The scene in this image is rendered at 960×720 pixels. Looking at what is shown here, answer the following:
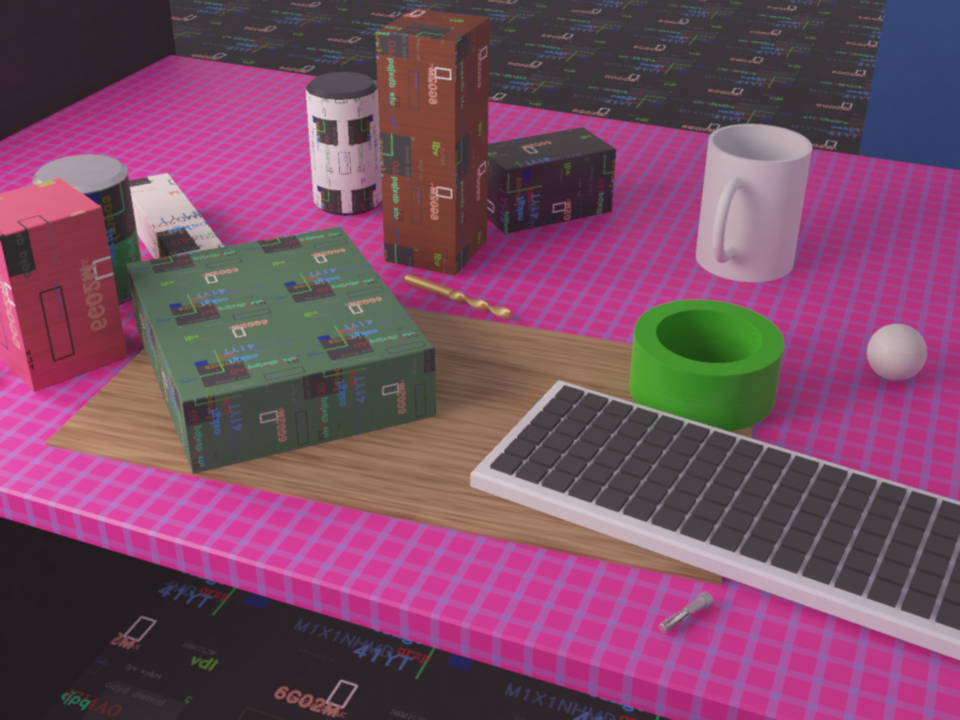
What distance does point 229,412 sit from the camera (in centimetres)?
80.1

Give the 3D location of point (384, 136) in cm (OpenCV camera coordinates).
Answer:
(-8.0, -18.7, 102.0)

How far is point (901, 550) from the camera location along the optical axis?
72.8 cm

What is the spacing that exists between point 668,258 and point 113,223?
47.9 cm

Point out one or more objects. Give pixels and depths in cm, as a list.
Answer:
- can (344,143): 112.2 cm
- box (433,138): 100.2 cm

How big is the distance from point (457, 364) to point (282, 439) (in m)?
0.165

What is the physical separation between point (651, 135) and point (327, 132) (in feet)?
1.324

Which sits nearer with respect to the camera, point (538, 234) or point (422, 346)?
point (422, 346)

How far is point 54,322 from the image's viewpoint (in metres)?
0.889

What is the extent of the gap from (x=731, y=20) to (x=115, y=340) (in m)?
3.785

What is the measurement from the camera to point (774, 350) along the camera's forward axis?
2.830 ft

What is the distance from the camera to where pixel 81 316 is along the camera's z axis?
90.2cm

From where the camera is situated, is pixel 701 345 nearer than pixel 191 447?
No

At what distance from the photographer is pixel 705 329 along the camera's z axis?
36.24 inches

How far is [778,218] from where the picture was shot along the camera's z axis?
1.027m

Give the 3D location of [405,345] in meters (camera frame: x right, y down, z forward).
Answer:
(-0.052, -0.010, 0.845)

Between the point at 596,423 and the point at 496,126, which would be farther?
the point at 496,126

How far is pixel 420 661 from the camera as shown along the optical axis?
5.567 feet
